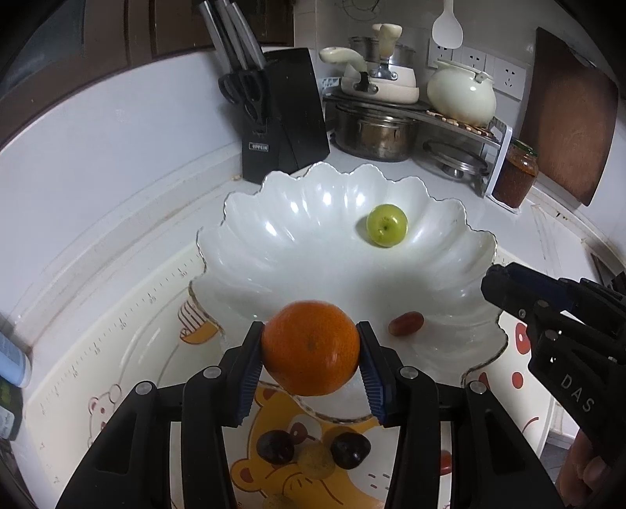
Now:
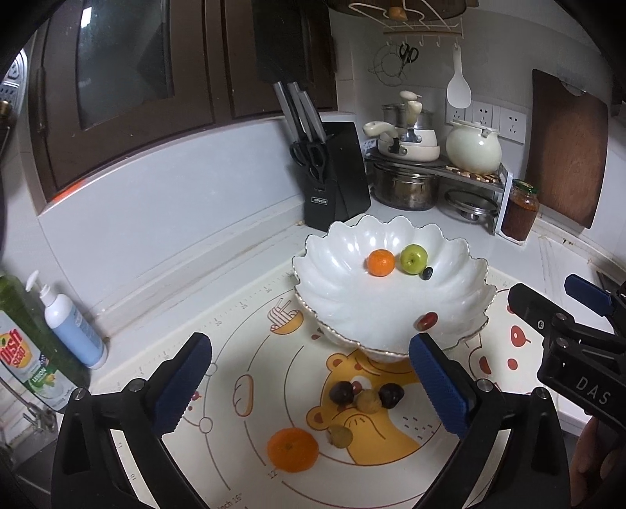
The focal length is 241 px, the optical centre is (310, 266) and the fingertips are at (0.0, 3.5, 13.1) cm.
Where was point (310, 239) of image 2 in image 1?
[232, 198]
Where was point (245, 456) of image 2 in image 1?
out of view
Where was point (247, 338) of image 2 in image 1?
[152, 348]
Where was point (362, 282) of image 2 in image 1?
[312, 258]
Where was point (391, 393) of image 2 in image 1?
[350, 448]
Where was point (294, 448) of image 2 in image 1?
out of view
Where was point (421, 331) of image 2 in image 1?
[395, 336]
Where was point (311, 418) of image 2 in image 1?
[237, 475]
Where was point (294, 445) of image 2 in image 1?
out of view
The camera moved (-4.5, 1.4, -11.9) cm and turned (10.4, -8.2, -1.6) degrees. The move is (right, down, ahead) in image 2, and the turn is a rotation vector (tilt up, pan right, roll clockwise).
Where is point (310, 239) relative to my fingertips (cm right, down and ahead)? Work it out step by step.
Match in image 1: (232, 198)
Lens distortion: too large to triangulate
Depth ≈ 37.2 cm
Right of the camera = (x - centre x) · depth / focal length = (310 - 310) · 37.2 / 241 = 0.0 cm
Down from the camera = (y - centre y) · depth / focal length = (239 - 266) · 37.2 / 241 = -4.2 cm
From the fingertips = (right, down, depth) - fingertips = (0.0, -4.2, 37.2) - (0.0, 3.5, 13.1) = (0.0, -7.7, 24.1) cm
Would closing now pinch that exact spot? no
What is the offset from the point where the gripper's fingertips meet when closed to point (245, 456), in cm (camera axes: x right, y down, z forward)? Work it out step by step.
Match in image 1: out of view, so can't triangulate
Depth ≈ 18.4 cm
Right of the camera ≈ -6.7 cm
Down from the camera ≈ 19.6 cm
From the fingertips = (right, down, depth) - fingertips = (-6.7, 19.6, 18.4) - (0.0, 3.5, 13.1) = (-6.7, 16.1, 5.3) cm
Would closing now pinch that exact spot? no
